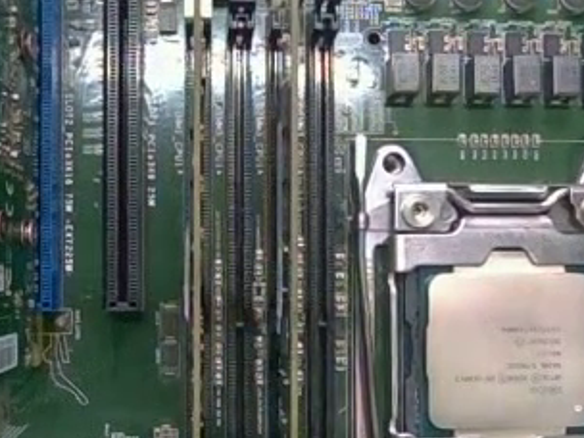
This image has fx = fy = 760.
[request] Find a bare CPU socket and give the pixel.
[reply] no bare CPU socket visible
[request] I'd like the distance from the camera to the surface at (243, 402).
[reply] 18.6 centimeters
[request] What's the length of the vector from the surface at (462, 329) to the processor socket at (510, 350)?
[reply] 1.3 centimeters
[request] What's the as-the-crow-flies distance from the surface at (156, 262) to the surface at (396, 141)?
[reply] 6.8 centimeters
